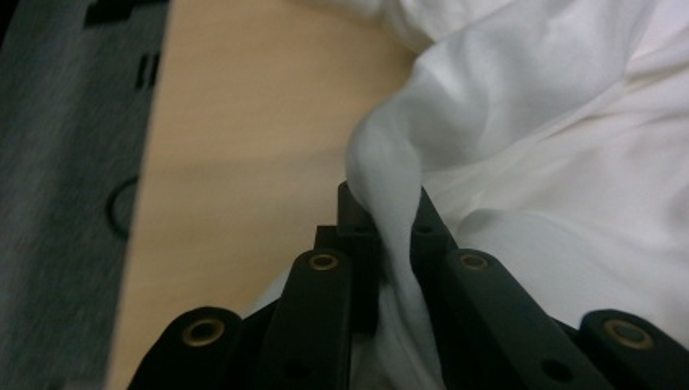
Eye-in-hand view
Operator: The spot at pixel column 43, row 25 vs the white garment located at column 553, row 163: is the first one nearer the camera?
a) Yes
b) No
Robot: b
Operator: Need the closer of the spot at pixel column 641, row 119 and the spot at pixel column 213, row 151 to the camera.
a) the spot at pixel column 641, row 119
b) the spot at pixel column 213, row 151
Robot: a
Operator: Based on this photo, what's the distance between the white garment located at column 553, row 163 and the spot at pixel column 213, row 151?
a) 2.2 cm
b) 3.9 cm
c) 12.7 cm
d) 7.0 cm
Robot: c
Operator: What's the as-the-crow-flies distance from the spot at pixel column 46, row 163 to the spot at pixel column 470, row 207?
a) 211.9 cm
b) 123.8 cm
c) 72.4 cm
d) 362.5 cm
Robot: b
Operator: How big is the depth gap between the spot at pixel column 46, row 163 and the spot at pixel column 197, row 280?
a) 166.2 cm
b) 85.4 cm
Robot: b
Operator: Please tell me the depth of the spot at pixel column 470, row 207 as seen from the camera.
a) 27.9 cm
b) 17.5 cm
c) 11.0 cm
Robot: c
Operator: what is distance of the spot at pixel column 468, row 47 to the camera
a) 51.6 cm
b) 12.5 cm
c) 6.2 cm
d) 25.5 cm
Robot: b
